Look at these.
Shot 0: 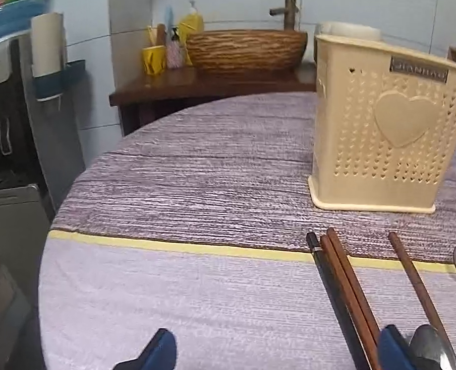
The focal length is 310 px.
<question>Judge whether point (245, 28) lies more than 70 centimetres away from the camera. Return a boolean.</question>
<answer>True</answer>
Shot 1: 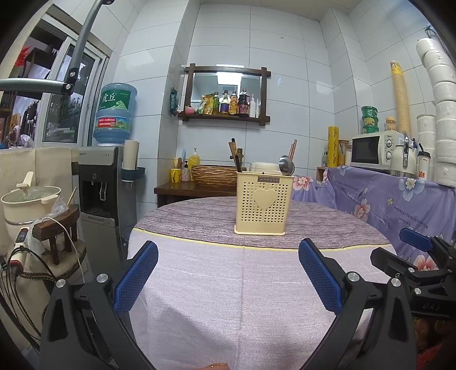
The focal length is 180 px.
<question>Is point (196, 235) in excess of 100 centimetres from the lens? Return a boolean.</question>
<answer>False</answer>
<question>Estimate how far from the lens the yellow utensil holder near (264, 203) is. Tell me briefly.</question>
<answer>The depth is 41.0 centimetres.</answer>
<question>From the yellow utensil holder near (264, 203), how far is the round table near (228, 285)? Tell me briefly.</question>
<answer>The distance is about 22.5 centimetres.</answer>
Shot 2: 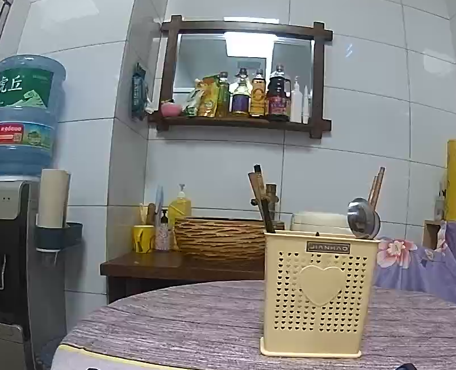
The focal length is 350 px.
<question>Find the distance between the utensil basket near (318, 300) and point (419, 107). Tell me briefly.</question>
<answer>Just about 143.5 centimetres.</answer>
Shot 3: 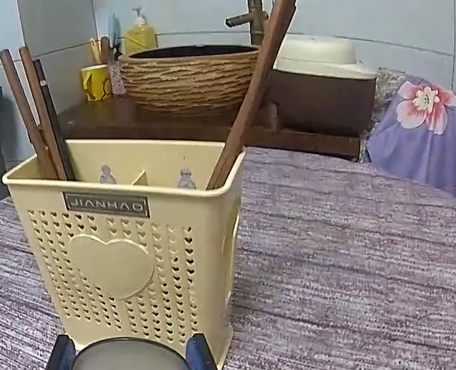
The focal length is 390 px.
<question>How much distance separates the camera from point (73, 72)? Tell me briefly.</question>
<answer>Maybe 109.3 centimetres.</answer>
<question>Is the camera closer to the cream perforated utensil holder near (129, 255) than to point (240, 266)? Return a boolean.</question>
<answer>True</answer>
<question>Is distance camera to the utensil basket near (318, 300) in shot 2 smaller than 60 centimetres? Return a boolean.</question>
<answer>True</answer>
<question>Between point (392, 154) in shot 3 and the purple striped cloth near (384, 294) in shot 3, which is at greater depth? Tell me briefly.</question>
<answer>The more distant is point (392, 154) in shot 3.</answer>
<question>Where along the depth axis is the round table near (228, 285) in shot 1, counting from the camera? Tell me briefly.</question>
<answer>23.2 centimetres.</answer>
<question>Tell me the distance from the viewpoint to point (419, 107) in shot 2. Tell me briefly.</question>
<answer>Maybe 146.0 centimetres.</answer>
